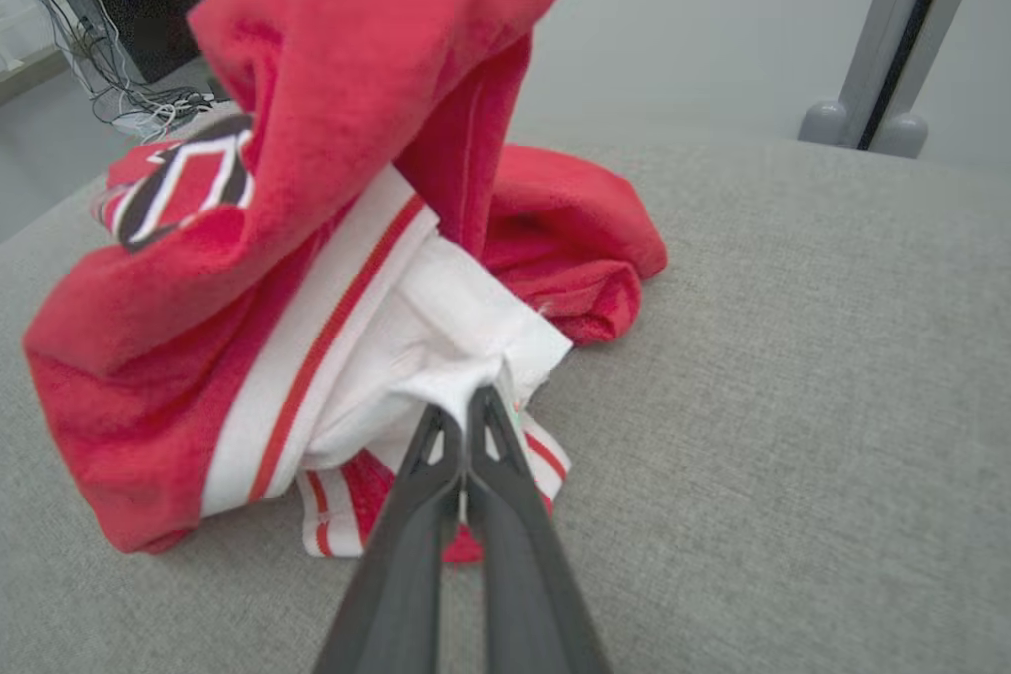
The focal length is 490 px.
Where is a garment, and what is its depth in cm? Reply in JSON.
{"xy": [411, 70], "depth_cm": 7.7}
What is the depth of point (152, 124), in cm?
153.4
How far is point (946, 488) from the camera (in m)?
0.129
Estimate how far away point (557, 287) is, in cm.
15.7
